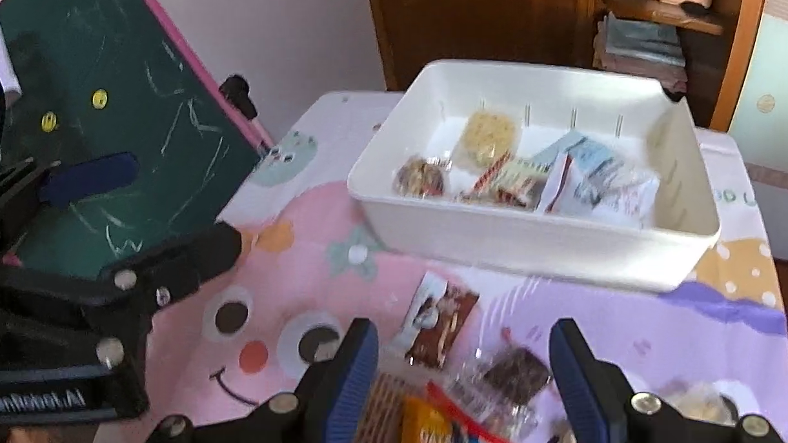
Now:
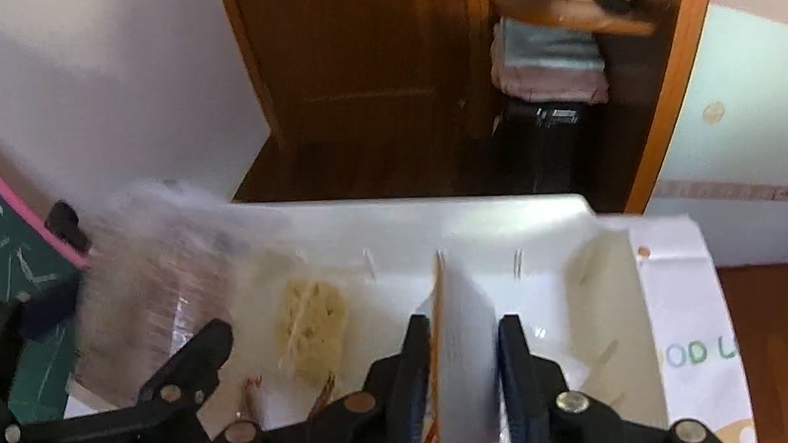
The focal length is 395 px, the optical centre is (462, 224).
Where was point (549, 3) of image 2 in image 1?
[645, 3]
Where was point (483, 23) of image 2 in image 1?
[589, 19]
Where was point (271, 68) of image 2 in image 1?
[398, 32]
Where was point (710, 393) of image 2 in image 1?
[738, 218]
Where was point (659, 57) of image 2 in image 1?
[724, 53]
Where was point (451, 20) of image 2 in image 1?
[562, 14]
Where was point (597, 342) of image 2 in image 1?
[665, 169]
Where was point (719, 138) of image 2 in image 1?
[771, 127]
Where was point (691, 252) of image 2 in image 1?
[730, 151]
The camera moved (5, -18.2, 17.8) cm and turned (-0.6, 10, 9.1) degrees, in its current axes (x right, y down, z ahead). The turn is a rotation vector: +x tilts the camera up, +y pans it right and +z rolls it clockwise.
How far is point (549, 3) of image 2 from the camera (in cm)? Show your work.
Same point in image 1: (645, 3)
Lens distortion: too large to triangulate
Depth by eye ≈ 63.7 cm
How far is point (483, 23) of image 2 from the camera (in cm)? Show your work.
Same point in image 1: (589, 19)
Lens distortion: too large to triangulate
Depth by eye ≈ 113.9 cm
